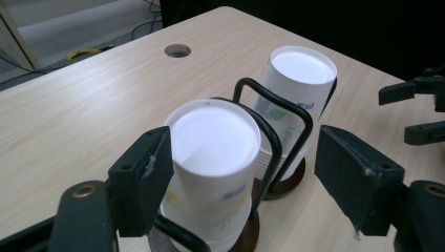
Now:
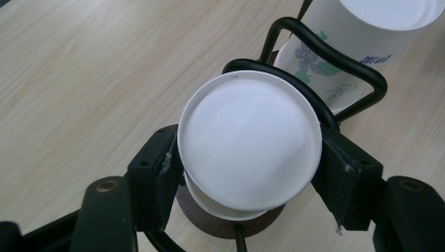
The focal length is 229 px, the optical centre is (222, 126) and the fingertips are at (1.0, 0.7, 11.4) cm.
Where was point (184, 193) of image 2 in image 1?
[156, 234]
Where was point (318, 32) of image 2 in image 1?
[267, 89]
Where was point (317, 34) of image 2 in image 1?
[266, 88]
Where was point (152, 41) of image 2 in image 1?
[149, 110]
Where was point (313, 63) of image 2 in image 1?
[266, 112]
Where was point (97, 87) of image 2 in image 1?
[93, 140]
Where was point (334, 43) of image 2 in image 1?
[277, 93]
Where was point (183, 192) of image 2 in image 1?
[155, 233]
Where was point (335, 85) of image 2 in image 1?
[284, 129]
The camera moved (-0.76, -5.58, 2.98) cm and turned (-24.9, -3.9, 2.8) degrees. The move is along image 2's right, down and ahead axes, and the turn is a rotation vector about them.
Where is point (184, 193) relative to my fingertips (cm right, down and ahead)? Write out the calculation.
In image 1: (156, 234)
Lens distortion: small
Without the rotation = (156, 234) rotated by (24.9, 3.9, -2.8) degrees = (181, 129)
Parallax in y = 129 − 193 = -64 px
Pixels from centre = 129 − 126 = 3 px
Depth = (focal length × move down − pixels from centre × move ahead) / parallax = (229 × (-5.58) − 3 × 2.98) / (-64) = (-1277.82 − 8.94) / (-64) = -1286.76 / (-64) = 20.1 cm
Right of the camera = (x − centre x) × depth / focal length = (184 − 222) × 20.1 / 229 = -3.3 cm
Down from the camera = (y − centre y) × depth / focal length = (193 − 126) × 20.1 / 229 = 5.9 cm
From the fingertips = (right, down, depth) − fingertips = (-3.3, 5.9, 20.1) − (1.0, 0.7, 11.4) = (-4.3, 5.2, 8.7) cm
Between the fingers? no
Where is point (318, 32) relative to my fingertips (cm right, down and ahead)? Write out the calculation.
In image 1: (267, 89)
Lens distortion: small
Without the rotation = (267, 89) rotated by (24.9, 3.9, -2.8) degrees = (289, -34)
Parallax in y = -34 − 32 = -66 px
Pixels from centre = -34 − 126 = -160 px
Depth = (focal length × move down − pixels from centre × move ahead) / parallax = (229 × (-5.58) − (-160) × 2.98) / (-66) = (-1277.82 − (-476.8)) / (-66) = -801.02 / (-66) = 12.1 cm
Right of the camera = (x − centre x) × depth / focal length = (318 − 222) × 12.1 / 229 = 5.1 cm
Down from the camera = (y − centre y) × depth / focal length = (32 − 126) × 12.1 / 229 = -5.0 cm
From the fingertips = (right, down, depth) − fingertips = (5.1, -5.0, 12.1) − (1.0, 0.7, 11.4) = (4.1, -5.7, 0.7) cm
Between the fingers? no
